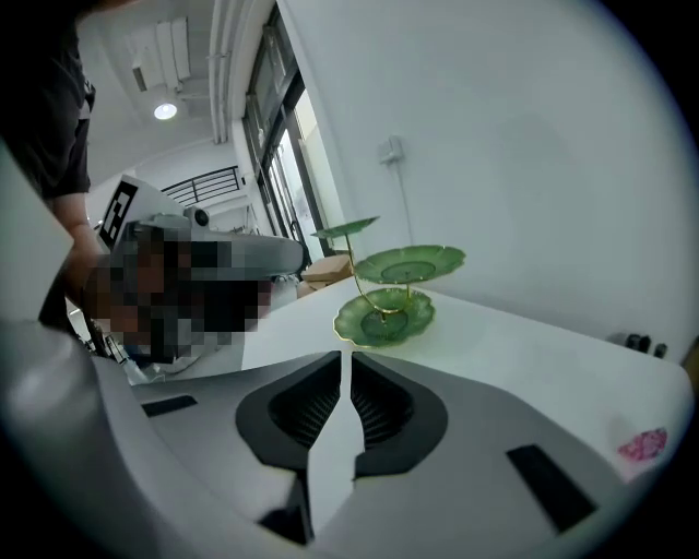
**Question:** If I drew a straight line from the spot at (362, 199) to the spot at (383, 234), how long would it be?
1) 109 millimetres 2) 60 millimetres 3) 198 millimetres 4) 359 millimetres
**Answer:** 3) 198 millimetres

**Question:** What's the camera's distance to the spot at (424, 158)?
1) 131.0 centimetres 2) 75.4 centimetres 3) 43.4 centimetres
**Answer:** 3) 43.4 centimetres

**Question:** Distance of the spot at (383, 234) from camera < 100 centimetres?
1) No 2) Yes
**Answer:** 2) Yes

